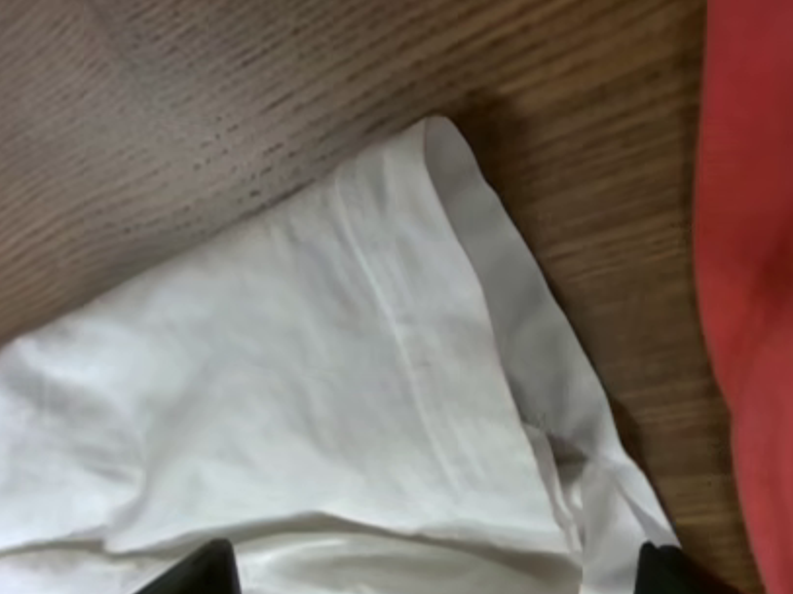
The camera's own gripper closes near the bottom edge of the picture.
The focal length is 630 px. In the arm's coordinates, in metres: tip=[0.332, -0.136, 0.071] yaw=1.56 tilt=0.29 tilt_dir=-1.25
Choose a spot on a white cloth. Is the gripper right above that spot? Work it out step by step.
White cloth: pixel (322, 400)
Spot straight below the gripper: (539, 325)
Gap right in the image: about -0.053 m
Gap up in the image: about -0.019 m
Image right, in the arm's axes = (cos(yaw), sin(yaw)) = (cos(1.56), sin(1.56)) = (0.011, 1.000)
Image up, in the arm's axes = (-sin(yaw), cos(yaw)) = (-1.000, 0.011)
Move = gap right * image right + gap up * image up = -0.053 * (0.011, 1.000) + (-0.019) * (-1.000, 0.011) = (0.018, -0.053) m
Goal = tip + move = (0.332, -0.136) + (0.018, -0.053) = (0.350, -0.189) m
Distance to move = sqrt(0.018^2 + (-0.053)^2) = 0.056 m
Lined up (within 0.02 m)? 0.056 >= 0.02, so no
